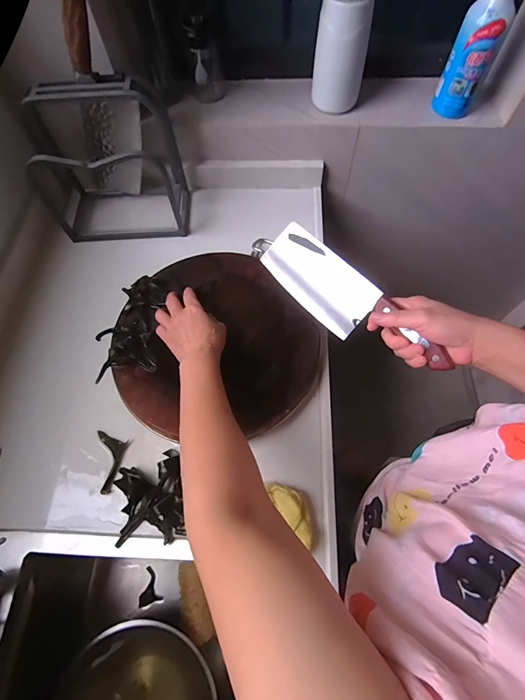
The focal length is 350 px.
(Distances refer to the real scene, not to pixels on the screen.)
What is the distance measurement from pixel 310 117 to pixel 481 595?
69.5 cm

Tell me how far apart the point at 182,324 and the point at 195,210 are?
32.9 cm

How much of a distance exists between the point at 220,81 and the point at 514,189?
0.631 meters

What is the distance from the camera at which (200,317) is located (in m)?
0.466

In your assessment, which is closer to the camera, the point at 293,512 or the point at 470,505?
the point at 470,505

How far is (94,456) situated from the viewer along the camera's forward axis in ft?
1.646

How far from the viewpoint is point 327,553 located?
0.442m

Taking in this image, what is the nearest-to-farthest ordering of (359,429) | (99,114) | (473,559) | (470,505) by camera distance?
(473,559) < (470,505) < (99,114) < (359,429)

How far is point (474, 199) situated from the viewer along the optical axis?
30.14 inches

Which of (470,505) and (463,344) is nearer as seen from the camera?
(470,505)

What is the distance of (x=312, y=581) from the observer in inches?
8.15

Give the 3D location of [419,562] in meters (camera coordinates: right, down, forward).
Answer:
(0.100, 0.135, 0.225)

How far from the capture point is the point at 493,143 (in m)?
0.636

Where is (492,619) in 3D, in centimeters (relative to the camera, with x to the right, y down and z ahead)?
(10.9, 12.8, 16.8)

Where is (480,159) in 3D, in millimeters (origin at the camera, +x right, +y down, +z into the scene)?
(414, -361, 671)

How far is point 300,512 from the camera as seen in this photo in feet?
1.467

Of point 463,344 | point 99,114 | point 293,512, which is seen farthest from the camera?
point 99,114

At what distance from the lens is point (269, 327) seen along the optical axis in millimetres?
528

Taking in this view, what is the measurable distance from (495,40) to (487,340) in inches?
18.34

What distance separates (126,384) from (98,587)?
44.2 centimetres

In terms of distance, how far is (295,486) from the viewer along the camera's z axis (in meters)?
0.481

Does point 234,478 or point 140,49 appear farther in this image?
point 140,49

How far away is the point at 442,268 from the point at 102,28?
34.89 inches
